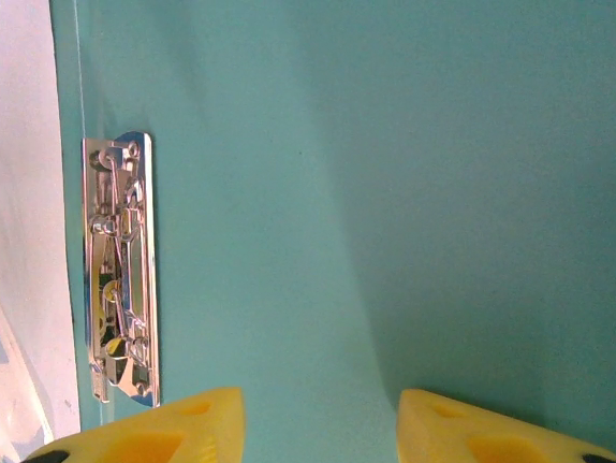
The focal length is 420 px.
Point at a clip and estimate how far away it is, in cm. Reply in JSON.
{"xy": [120, 270], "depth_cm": 14.9}
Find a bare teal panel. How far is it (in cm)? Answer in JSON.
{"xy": [426, 161], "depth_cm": 8.4}
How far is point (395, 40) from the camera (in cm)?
8.5
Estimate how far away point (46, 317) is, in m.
0.21
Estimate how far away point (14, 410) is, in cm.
26.3
